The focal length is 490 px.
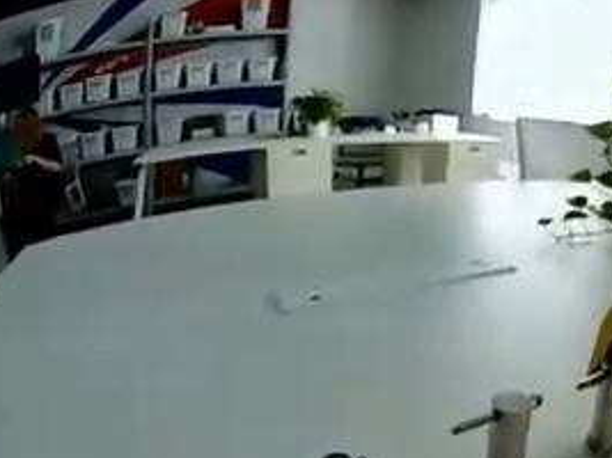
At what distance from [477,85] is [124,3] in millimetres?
3991

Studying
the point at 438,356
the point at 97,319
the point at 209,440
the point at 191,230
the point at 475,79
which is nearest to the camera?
the point at 209,440

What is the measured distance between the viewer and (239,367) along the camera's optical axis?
1.261ft

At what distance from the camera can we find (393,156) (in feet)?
12.525

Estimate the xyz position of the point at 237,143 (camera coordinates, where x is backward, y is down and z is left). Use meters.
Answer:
(-3.543, -0.633, 0.528)

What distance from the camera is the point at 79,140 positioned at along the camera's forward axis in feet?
15.727

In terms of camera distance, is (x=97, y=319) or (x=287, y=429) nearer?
(x=287, y=429)

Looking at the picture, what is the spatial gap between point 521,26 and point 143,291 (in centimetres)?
399.1

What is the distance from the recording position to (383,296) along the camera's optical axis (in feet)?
1.652

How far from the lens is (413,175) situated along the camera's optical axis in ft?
11.917

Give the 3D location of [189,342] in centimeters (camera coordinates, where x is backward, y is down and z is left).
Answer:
(-43.7, 9.7, 11.2)

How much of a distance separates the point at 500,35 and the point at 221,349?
426.3cm

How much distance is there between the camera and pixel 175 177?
502.8cm

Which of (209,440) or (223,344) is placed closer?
(209,440)

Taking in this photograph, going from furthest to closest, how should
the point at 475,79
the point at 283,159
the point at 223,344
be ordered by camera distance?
1. the point at 475,79
2. the point at 283,159
3. the point at 223,344

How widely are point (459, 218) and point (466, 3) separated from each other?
4305 mm

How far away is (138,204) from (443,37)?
11.335 feet

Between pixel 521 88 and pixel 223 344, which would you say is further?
pixel 521 88

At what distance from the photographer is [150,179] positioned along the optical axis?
15.821ft

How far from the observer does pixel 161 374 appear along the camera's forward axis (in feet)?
1.264

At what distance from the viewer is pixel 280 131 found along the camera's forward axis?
204.88 inches

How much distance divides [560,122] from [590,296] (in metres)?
1.419

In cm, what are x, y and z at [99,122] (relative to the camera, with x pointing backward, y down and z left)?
(-486.7, -121.2, 229.2)
